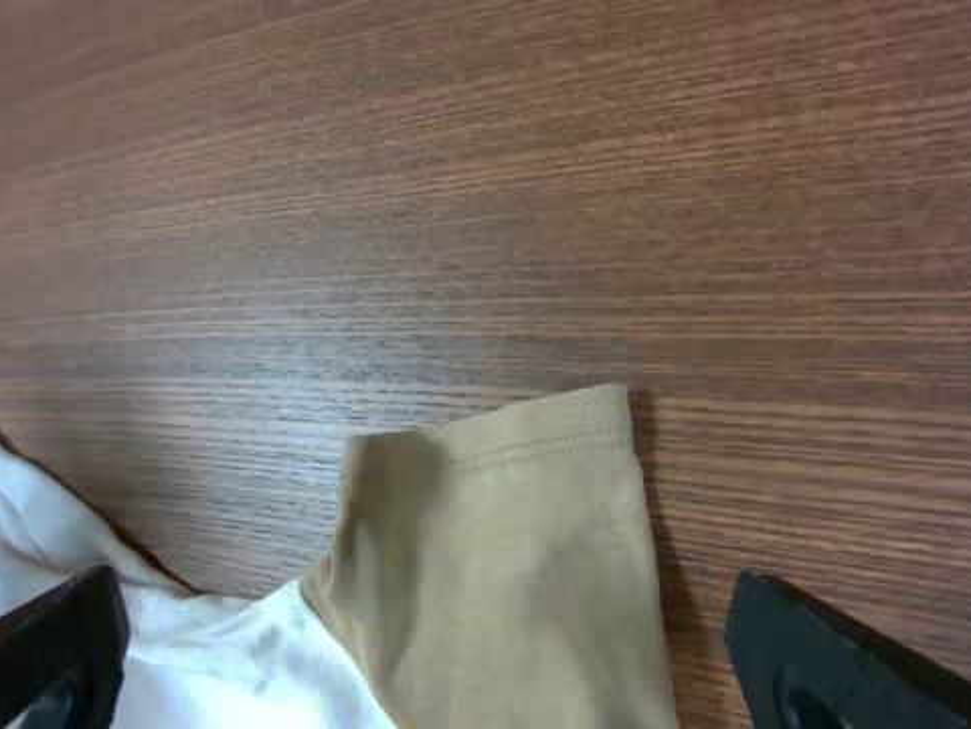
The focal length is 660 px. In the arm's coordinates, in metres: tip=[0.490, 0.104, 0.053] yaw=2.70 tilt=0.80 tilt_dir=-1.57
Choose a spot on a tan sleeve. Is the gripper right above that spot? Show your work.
Tan sleeve: at (482, 594)
Where the gripper would land: (552, 584)
Offset right in the image ~ -0.018 m
Offset up in the image ~ -0.003 m
Image right, in the arm's axes = (cos(yaw), sin(yaw)) = (cos(2.70), sin(2.70)) = (-0.904, 0.427)
Image up, in the arm's axes = (-sin(yaw), cos(yaw)) = (-0.427, -0.904)
Move = offset right * image right + offset up * image up = -0.018 * (-0.904, 0.427) + (-0.003) * (-0.427, -0.904) = (0.018, -0.005) m
Target = tip + move = (0.490, 0.104) + (0.018, -0.005) = (0.508, 0.099) m
Length of the move = sqrt(0.018**2 + (-0.005)**2) = 0.019 m
Lined up (within 0.02 m)? 0.019 < 0.02, so yes
